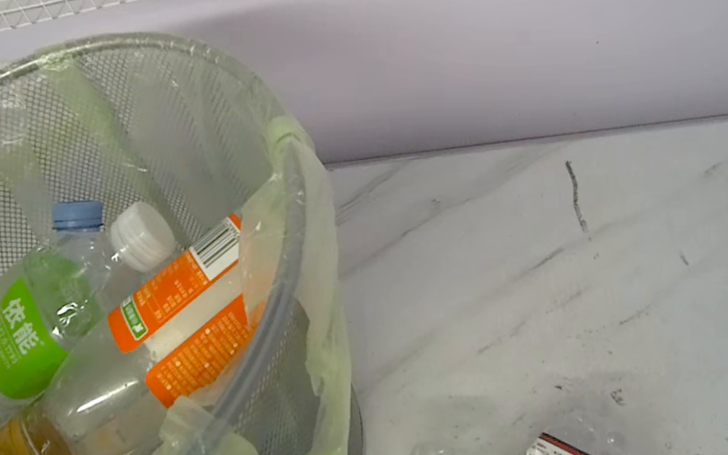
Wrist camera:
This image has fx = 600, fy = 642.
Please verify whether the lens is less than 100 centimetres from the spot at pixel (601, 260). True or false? true
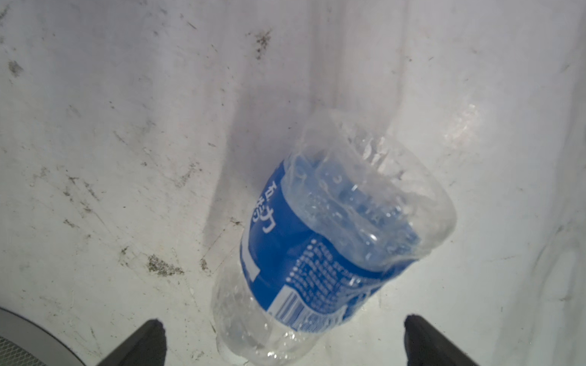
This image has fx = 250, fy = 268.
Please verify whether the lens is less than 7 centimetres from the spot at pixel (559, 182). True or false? false
